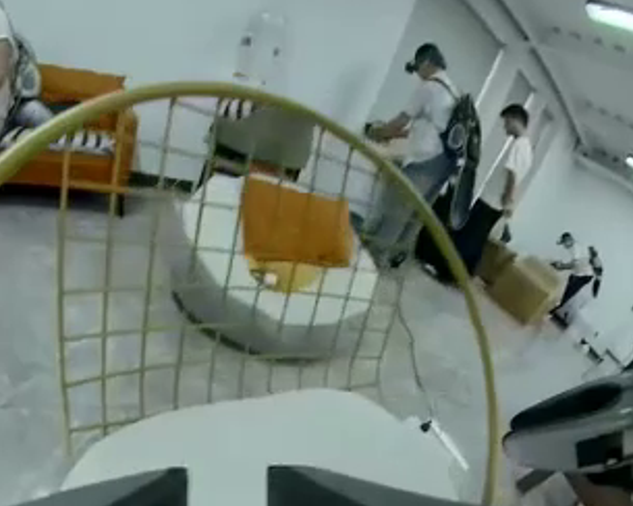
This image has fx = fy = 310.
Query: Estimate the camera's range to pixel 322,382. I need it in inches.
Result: 42.8 in
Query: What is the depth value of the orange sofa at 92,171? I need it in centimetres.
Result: 128.1 cm
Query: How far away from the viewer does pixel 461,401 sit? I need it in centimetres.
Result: 145.3 cm
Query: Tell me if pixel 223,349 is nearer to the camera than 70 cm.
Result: No
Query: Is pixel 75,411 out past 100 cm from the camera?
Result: No
